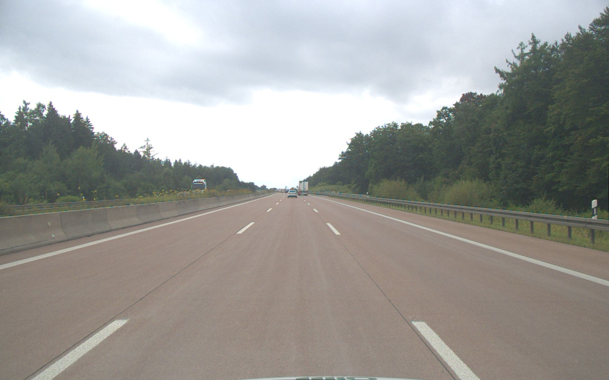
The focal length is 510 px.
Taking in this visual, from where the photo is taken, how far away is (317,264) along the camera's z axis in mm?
10501

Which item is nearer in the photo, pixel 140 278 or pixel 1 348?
pixel 1 348

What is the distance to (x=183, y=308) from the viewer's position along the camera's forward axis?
259 inches

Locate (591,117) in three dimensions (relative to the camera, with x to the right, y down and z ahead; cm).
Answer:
(2664, -630, 4845)

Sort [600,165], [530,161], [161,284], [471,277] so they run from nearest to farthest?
[161,284]
[471,277]
[600,165]
[530,161]

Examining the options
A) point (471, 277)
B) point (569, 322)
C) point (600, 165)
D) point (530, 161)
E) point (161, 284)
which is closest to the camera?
point (569, 322)

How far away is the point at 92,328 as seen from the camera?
5663 mm

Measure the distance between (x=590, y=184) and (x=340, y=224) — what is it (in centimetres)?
3685

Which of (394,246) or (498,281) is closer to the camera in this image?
(498,281)

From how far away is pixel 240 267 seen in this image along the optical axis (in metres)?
10.1

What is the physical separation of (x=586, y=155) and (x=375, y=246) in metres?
44.8

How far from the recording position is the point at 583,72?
46.4 m

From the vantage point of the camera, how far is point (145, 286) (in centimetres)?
794

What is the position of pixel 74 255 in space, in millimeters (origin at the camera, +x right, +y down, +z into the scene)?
(-5318, 1487, 11595)

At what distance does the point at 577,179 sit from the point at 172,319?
176 feet

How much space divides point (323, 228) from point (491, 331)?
14918 mm

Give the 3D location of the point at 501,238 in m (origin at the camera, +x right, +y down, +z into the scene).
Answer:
(6.21, 1.61, 16.59)

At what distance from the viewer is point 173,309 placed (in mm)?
6567

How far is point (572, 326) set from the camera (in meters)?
5.91

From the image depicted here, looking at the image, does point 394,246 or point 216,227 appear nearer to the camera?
point 394,246

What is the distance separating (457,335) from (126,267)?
6.76 m

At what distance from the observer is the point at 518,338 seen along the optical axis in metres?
5.37

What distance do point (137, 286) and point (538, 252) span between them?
985cm
